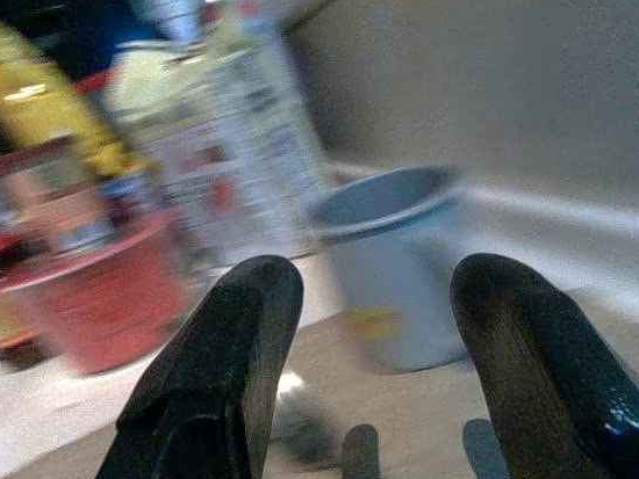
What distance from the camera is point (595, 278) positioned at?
22.7cm

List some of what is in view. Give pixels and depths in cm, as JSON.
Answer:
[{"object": "cup", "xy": [395, 267], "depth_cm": 19.7}]

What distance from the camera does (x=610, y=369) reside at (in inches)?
2.38

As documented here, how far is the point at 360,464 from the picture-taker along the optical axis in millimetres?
182

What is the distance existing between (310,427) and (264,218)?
0.721 ft

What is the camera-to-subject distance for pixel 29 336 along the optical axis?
1.269 ft

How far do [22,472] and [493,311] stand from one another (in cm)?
28.2

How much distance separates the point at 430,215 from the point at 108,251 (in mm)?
221

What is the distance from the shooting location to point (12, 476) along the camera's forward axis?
0.259 m

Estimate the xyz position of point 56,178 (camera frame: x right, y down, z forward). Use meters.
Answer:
(-0.182, -0.043, 0.328)

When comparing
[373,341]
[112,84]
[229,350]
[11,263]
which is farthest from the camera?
[112,84]

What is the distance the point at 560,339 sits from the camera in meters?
0.065

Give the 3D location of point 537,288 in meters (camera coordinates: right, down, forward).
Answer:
(0.037, 0.008, 0.077)

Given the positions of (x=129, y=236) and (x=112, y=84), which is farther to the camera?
(x=112, y=84)

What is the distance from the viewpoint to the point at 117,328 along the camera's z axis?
1.068 ft

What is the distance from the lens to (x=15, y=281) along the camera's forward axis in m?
0.317

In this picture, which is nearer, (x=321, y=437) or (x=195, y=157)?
(x=321, y=437)

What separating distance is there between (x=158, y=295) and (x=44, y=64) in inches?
10.03
